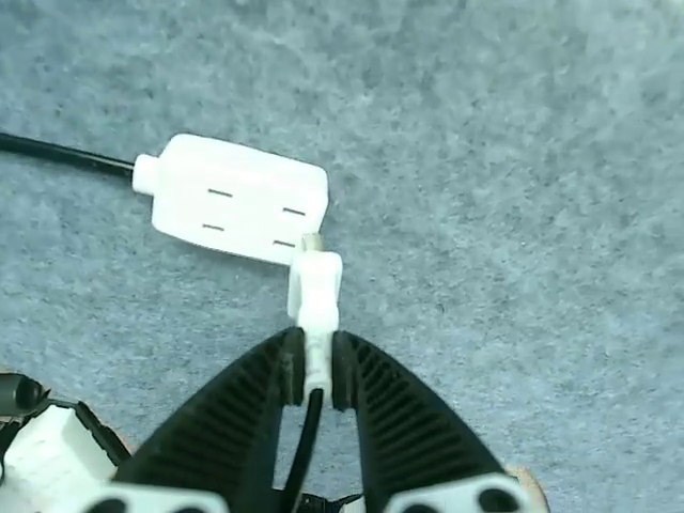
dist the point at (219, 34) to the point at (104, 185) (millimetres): 61
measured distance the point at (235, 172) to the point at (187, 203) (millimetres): 17
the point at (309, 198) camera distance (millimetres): 137
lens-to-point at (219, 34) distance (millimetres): 130
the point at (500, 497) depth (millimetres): 75
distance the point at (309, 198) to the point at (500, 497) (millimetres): 89
